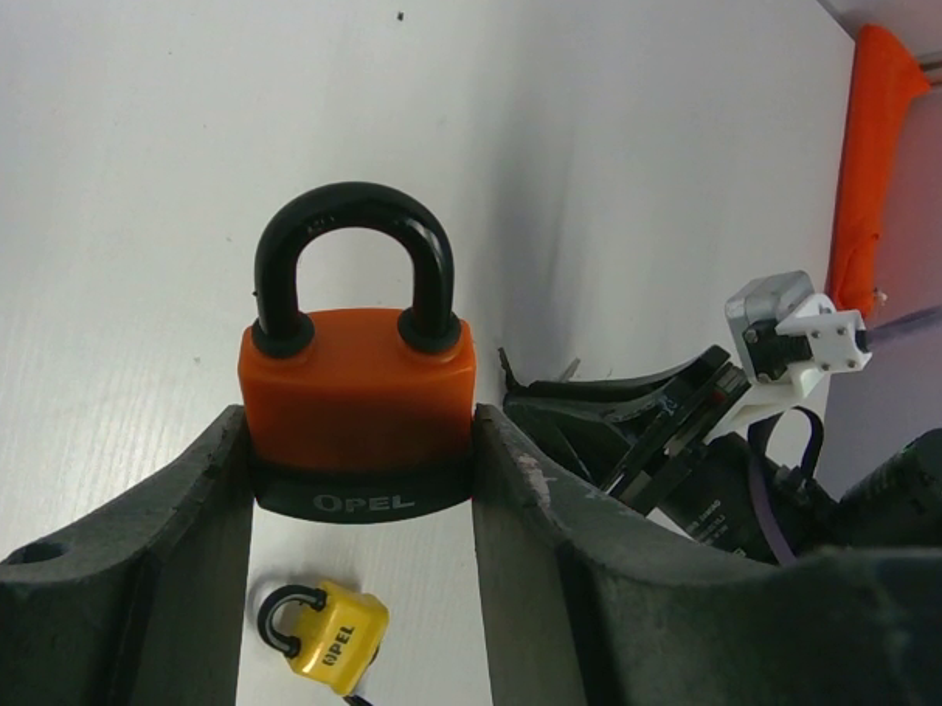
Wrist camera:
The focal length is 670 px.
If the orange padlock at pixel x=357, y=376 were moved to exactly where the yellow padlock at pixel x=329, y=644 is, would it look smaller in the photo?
yes

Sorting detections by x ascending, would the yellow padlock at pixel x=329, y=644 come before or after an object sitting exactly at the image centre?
before

